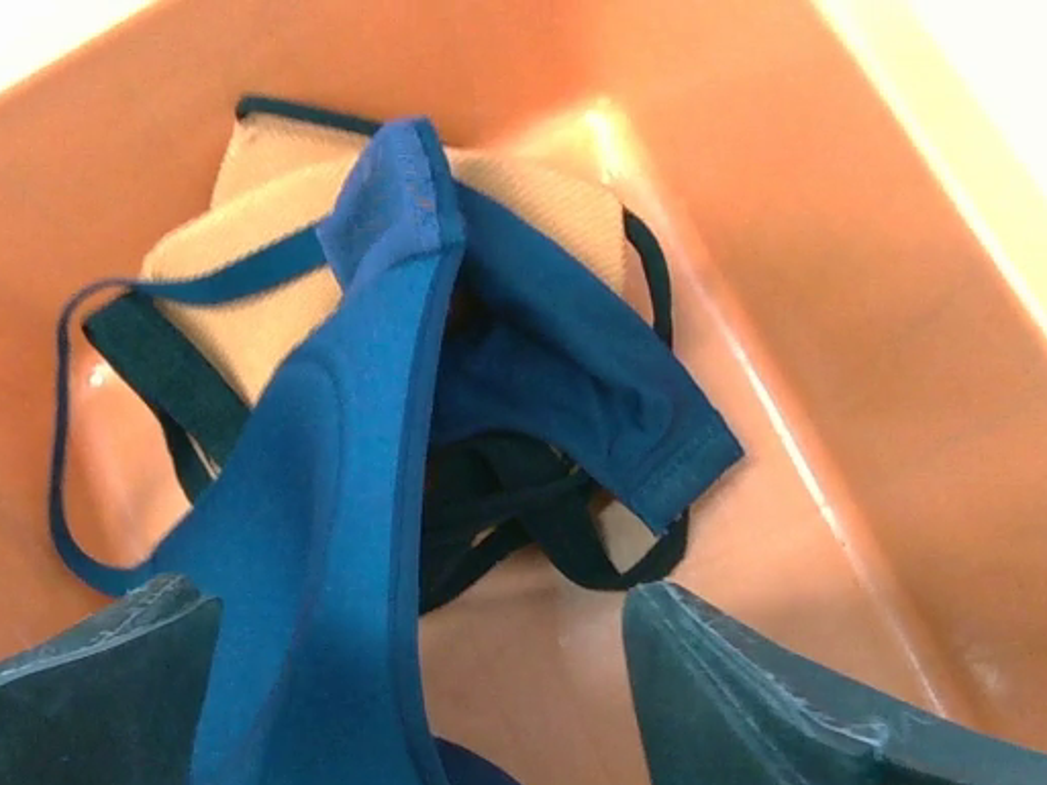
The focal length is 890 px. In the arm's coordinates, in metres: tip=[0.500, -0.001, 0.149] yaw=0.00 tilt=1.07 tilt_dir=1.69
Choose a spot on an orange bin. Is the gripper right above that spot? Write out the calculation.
Orange bin: pixel (982, 529)
Where the gripper would land: (419, 598)
Error right in the image ≈ 0.118 m
Error up in the image ≈ 0.019 m
Image right, in the arm's axes = (cos(yaw), sin(yaw)) = (cos(0.00), sin(0.00)) = (1.000, 0.000)
Image up, in the arm's axes = (-sin(yaw), cos(yaw)) = (0.000, 1.000)
Move = error right · image right + error up · image up = 0.118 · (1.000, 0.000) + 0.019 · (0.000, 1.000) = (0.118, 0.019) m
Goal = tip + move = (0.500, -0.001) + (0.118, 0.019) = (0.618, 0.018) m
Distance to move = √(0.118² + 0.019²) = 0.120 m
Lined up (within 0.02 m)? 0.120 ≥ 0.02, so no
